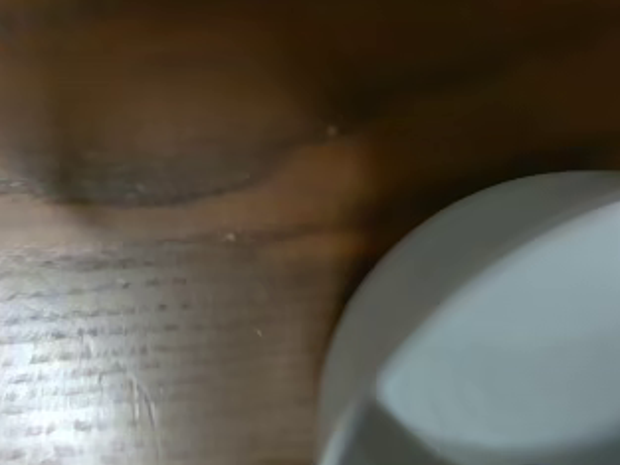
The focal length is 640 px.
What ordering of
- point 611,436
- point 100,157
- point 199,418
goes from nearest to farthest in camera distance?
point 100,157, point 199,418, point 611,436

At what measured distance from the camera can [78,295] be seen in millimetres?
133

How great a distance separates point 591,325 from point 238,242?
3.46 inches

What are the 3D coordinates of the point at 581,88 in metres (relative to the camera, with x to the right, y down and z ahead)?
(0.055, -0.029, 0.140)

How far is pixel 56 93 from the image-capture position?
12.0cm

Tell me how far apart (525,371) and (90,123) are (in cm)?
11.6

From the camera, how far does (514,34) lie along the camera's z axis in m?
0.134

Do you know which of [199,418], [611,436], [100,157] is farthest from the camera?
[611,436]

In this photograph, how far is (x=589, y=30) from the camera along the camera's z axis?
0.449 ft

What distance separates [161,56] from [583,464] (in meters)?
0.146

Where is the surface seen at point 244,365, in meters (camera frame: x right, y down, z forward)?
(-0.015, 0.031, 0.146)

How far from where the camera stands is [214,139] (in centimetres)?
12.8

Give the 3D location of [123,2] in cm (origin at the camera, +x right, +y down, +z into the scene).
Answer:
(-3.4, -4.2, 11.7)

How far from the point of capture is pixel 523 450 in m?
0.169

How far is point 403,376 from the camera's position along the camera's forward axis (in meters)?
0.154

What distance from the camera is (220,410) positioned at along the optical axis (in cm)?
14.9

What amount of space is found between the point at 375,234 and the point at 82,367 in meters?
0.071

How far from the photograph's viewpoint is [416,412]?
159 millimetres

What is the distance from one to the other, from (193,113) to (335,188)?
0.033 meters

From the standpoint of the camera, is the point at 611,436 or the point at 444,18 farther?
the point at 611,436

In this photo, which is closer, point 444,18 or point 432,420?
point 444,18

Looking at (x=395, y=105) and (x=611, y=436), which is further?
(x=611, y=436)

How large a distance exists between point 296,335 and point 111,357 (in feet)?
0.137
